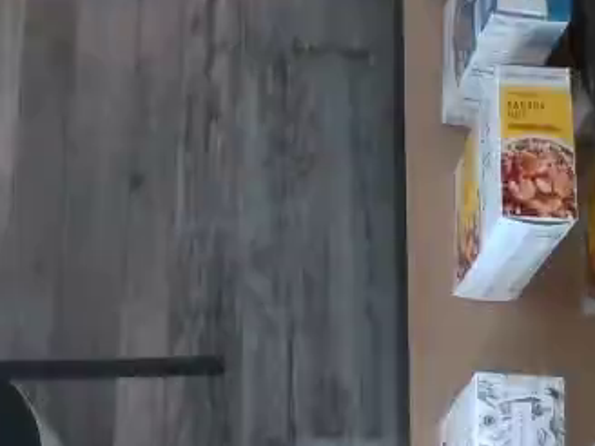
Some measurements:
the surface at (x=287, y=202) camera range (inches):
43.0
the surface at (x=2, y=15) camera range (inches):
45.8
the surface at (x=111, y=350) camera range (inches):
40.9
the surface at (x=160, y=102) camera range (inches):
44.4
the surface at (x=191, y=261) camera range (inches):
42.1
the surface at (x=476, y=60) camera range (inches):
37.7
